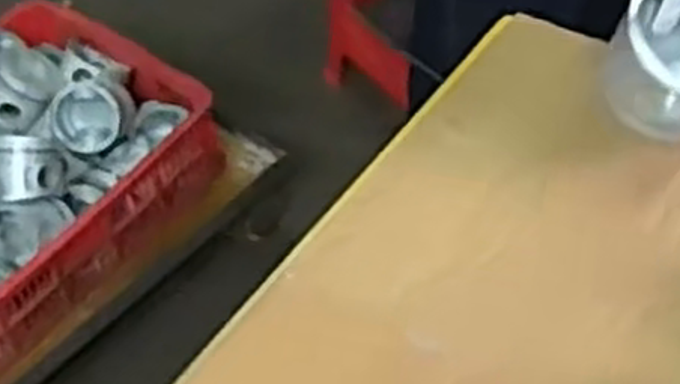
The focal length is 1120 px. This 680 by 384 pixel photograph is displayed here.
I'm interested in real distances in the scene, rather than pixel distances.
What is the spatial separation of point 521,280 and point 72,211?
3.163 ft

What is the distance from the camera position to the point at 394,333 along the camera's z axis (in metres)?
0.773

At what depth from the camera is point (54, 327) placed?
62.71 inches

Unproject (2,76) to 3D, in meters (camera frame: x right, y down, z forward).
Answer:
(-0.492, -0.169, 1.682)

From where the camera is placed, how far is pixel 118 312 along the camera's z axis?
5.465 feet

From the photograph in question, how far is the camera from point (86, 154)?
1650 mm

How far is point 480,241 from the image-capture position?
0.835 metres

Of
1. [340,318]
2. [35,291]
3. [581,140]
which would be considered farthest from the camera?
[35,291]

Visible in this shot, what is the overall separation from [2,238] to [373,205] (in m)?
0.853

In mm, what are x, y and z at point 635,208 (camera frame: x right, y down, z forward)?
(226, 13, 846)

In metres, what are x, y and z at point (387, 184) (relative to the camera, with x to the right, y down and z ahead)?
(0.037, -0.006, 0.876)

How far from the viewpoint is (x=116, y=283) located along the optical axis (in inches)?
65.02

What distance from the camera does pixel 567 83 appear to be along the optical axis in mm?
930

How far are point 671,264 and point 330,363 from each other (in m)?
0.261

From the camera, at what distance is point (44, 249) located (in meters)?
1.549

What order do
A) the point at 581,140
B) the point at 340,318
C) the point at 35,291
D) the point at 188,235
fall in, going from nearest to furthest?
the point at 340,318 < the point at 581,140 < the point at 35,291 < the point at 188,235

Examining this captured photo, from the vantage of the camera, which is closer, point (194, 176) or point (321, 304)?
point (321, 304)

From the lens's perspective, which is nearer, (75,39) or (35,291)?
(35,291)

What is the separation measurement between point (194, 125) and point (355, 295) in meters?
0.911

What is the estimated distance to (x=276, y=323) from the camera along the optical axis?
78.2cm

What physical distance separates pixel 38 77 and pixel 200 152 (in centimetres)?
25.9

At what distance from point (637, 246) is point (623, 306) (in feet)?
0.186

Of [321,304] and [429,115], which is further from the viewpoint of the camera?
[429,115]
